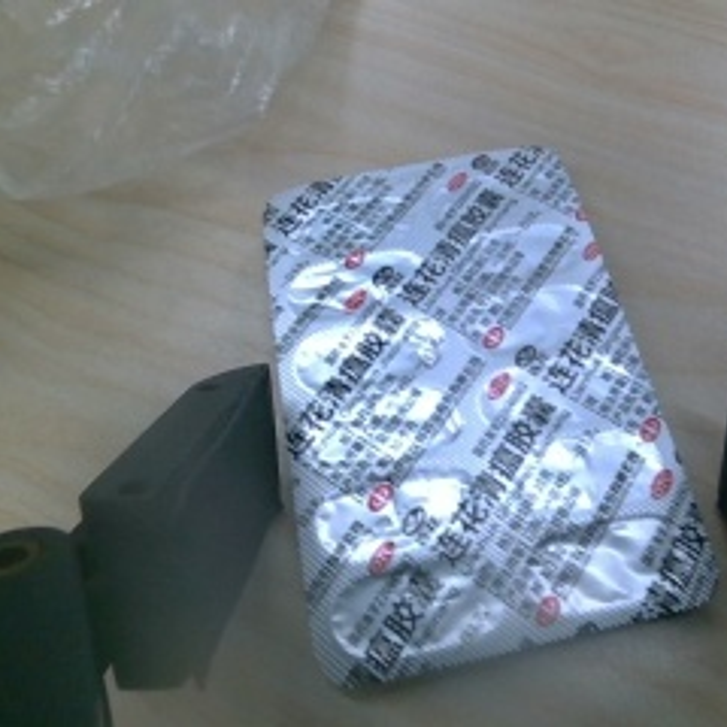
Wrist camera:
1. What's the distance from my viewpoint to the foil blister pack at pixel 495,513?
10 centimeters
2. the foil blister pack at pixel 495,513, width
6 centimeters
